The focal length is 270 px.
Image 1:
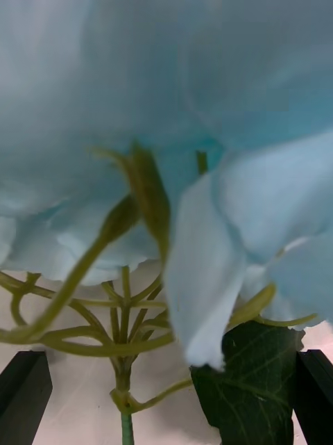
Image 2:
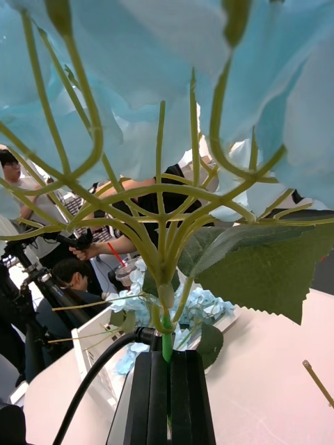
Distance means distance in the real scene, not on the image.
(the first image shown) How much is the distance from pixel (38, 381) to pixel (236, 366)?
0.067 m.

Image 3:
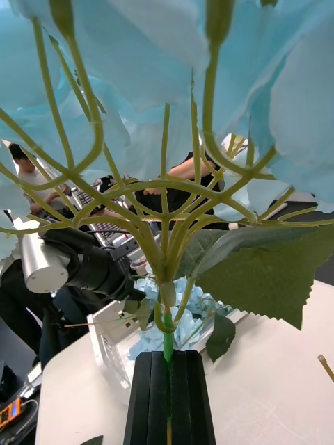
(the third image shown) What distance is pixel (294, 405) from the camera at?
0.425 m.

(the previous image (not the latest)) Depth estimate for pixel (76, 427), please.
0.595 m.

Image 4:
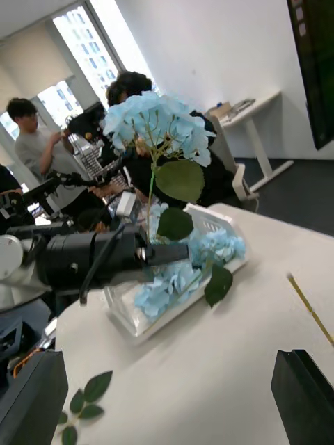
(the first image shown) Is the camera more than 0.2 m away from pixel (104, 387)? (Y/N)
N.

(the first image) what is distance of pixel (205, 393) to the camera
0.079 m.

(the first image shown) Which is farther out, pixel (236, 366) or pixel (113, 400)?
Pixel (113, 400).

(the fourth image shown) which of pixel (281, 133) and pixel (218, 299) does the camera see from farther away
Pixel (281, 133).

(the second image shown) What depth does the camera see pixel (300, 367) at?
0.472 m.

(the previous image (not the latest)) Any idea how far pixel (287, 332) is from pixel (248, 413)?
0.182 m.

